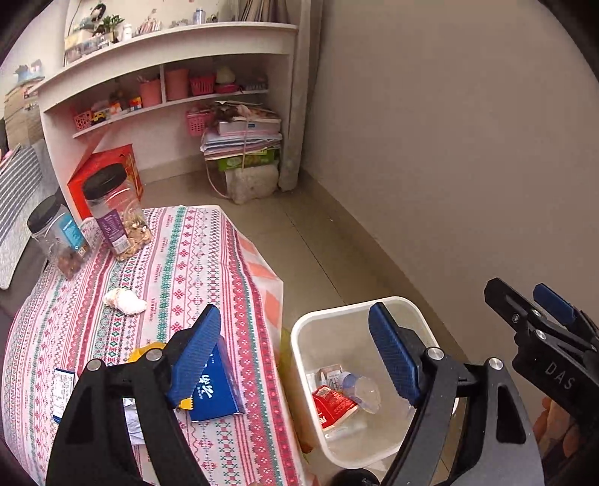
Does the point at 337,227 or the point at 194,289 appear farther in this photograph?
the point at 337,227

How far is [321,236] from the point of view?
863mm

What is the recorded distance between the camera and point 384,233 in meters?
0.69

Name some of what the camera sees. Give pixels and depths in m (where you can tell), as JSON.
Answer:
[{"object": "patterned tablecloth", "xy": [194, 262], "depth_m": 0.370}, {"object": "blue packet", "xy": [215, 390], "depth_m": 0.201}, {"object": "white crumpled tissue", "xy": [125, 302], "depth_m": 0.279}, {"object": "yellow wrapper", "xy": [141, 351]}]

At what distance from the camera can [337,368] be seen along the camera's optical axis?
1.533 feet

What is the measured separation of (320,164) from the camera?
937 millimetres

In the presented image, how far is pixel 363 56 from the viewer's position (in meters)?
0.53

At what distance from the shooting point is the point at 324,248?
820 mm

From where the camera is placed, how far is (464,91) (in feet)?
1.05

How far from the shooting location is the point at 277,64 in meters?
0.76

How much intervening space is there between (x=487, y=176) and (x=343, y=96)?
1.843 feet

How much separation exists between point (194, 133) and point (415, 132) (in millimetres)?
922

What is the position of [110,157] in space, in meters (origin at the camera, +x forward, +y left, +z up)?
(0.737, 0.852, 0.398)

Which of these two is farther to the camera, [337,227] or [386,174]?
[337,227]

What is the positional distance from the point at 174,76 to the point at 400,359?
1.15 meters

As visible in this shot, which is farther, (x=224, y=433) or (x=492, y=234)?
(x=492, y=234)

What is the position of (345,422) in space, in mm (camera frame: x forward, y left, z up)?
(386, -104, -390)

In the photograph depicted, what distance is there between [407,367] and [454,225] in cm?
51.6
